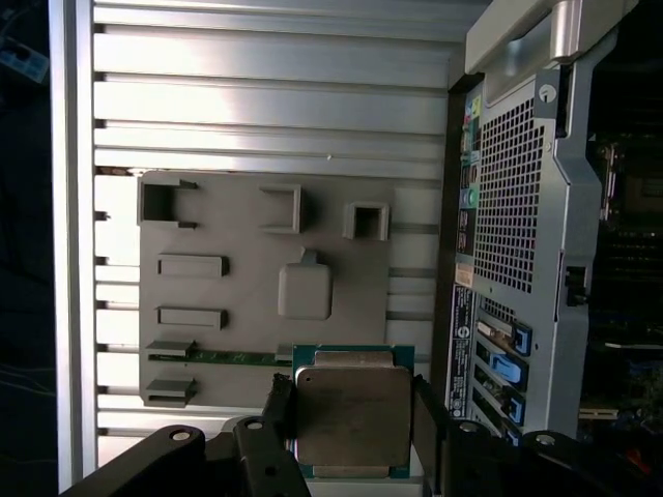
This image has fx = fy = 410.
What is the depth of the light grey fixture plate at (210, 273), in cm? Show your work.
Real size ≈ 21.6 cm
Opposite edges: (140, 288), (385, 292)
Size in pixels = √((385 − 140)² + (292 − 288)²) = 245 px
Depth = focal length × real size / size in pixels = 410 × 21.6 / 245 = 36.1 cm
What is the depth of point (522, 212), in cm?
23.9
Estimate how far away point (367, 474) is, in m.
0.151
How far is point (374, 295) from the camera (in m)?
0.365
